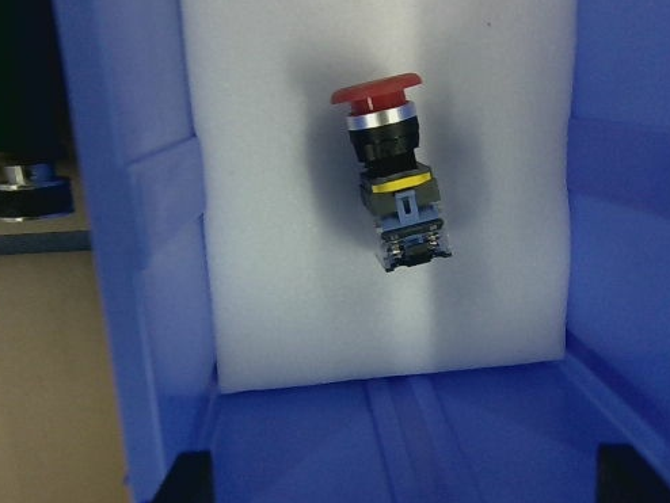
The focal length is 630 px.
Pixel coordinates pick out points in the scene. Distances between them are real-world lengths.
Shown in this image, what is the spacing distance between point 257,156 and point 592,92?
16.0cm

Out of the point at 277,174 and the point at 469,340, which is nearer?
the point at 277,174

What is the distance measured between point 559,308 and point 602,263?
0.045 metres

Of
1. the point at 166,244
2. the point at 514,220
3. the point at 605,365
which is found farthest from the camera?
the point at 514,220

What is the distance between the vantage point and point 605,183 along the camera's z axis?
0.286 m

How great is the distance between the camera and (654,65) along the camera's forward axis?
0.244m

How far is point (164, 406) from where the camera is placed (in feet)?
0.772

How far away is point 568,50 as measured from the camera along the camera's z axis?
302mm

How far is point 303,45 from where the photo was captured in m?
0.287

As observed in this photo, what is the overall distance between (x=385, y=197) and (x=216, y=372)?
129 mm

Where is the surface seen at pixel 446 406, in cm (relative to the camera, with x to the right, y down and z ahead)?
(5.5, 7.6, 31.0)

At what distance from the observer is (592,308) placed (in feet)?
1.020

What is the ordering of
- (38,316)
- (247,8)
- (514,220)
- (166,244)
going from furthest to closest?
(38,316) → (514,220) → (247,8) → (166,244)

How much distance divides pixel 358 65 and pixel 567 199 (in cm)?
12.9

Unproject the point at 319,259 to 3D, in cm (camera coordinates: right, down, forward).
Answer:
(-0.8, 0.4, 31.1)

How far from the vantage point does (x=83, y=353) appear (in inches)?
14.34

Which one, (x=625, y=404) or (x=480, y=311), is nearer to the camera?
(x=625, y=404)

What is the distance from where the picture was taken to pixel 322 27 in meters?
0.287

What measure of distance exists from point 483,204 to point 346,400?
4.76 inches

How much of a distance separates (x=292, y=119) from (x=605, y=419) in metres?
0.202

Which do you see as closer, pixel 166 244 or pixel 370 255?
pixel 166 244

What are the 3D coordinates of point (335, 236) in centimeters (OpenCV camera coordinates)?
(0.0, -0.7, 30.9)

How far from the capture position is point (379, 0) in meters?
0.290
